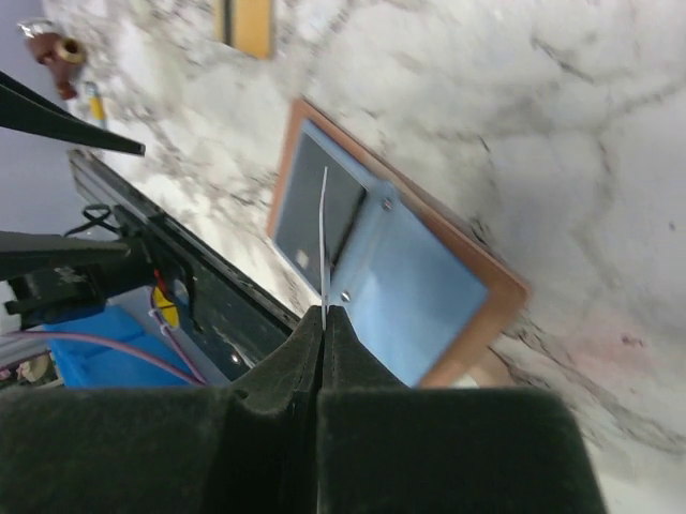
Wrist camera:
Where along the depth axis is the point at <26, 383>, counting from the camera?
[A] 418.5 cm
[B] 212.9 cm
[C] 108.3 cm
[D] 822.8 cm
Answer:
B
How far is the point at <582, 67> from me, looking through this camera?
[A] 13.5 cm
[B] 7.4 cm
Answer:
A
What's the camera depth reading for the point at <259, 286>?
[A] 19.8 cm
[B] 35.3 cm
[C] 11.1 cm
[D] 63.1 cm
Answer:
B
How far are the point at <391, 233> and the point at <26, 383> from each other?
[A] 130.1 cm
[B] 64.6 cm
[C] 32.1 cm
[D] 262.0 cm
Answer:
D
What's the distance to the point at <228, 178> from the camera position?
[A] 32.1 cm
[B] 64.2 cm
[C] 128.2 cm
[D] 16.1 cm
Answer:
A
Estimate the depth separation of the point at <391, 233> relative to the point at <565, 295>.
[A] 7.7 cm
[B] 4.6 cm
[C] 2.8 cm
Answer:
B
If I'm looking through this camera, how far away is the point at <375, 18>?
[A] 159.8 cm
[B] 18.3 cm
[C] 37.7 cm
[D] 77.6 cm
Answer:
B
